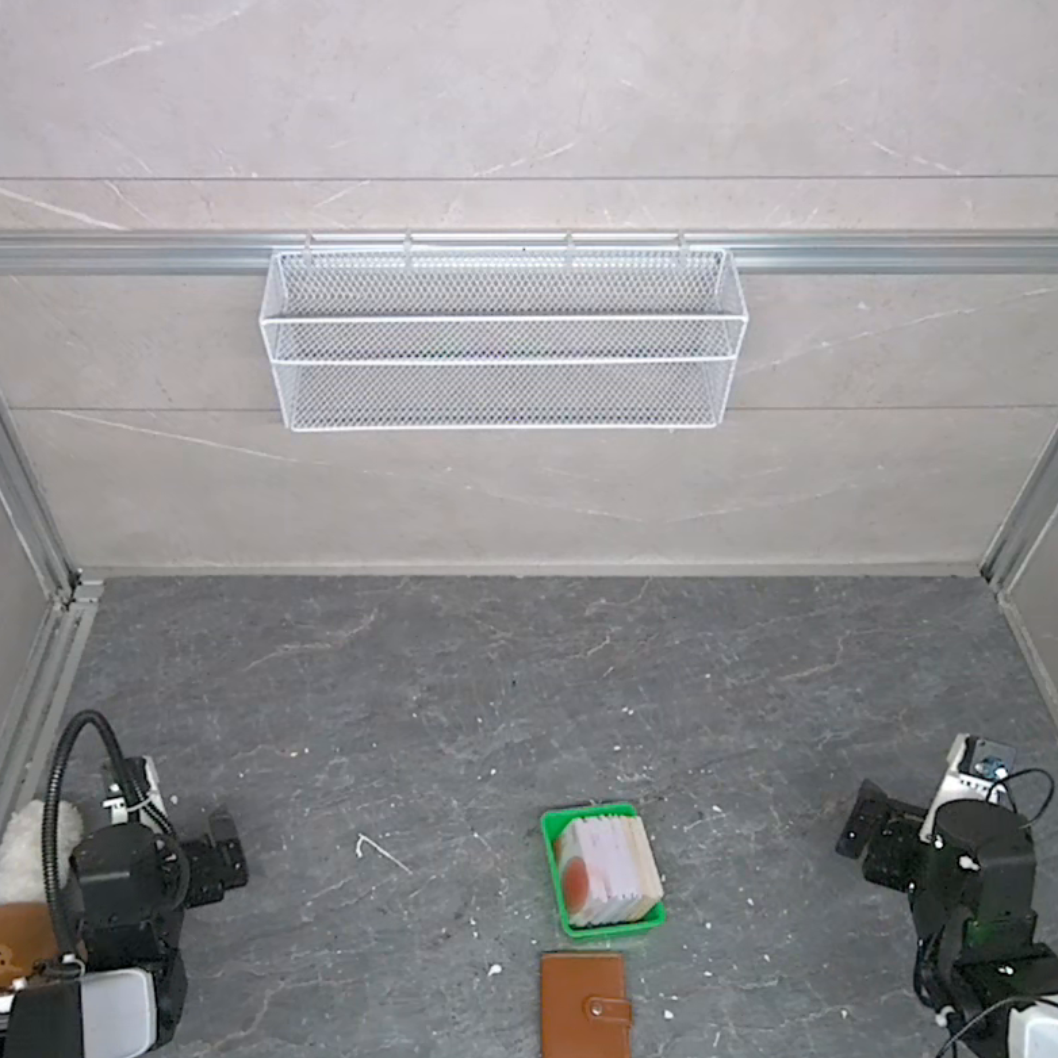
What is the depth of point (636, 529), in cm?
122.4
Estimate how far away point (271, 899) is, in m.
0.95
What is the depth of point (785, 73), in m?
0.83
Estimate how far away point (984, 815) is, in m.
0.69
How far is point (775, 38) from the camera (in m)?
0.81
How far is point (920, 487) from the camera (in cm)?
117.2
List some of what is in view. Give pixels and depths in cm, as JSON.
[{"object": "green plastic card bin", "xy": [552, 821], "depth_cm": 96.8}, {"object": "brown leather card holder", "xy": [585, 1011], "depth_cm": 86.4}, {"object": "stack of cards in bin", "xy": [608, 865], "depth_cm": 92.2}, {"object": "white wire mesh basket", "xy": [336, 357], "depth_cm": 95.5}]
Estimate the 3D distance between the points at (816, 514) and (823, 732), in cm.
28.3
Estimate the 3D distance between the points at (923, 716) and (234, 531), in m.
0.84
